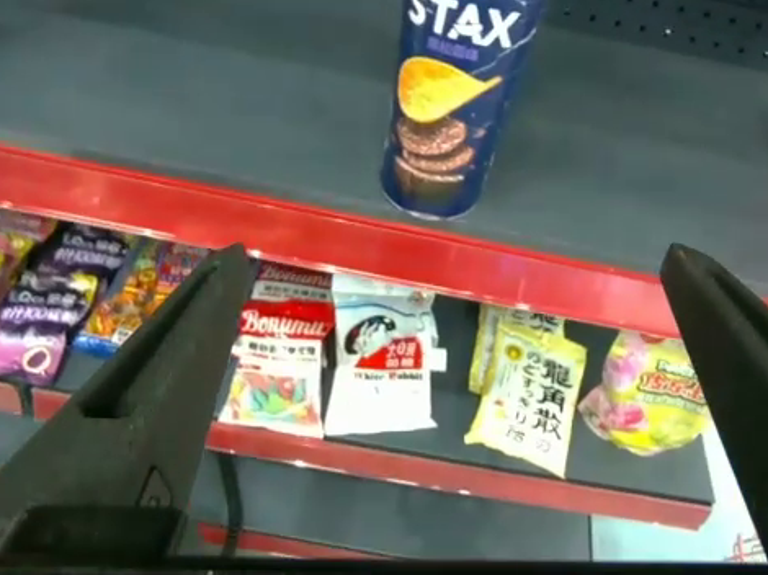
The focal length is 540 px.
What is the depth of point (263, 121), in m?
0.375
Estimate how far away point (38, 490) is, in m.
0.065
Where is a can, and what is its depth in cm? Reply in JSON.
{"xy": [469, 25], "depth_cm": 23.2}
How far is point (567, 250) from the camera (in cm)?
34.4
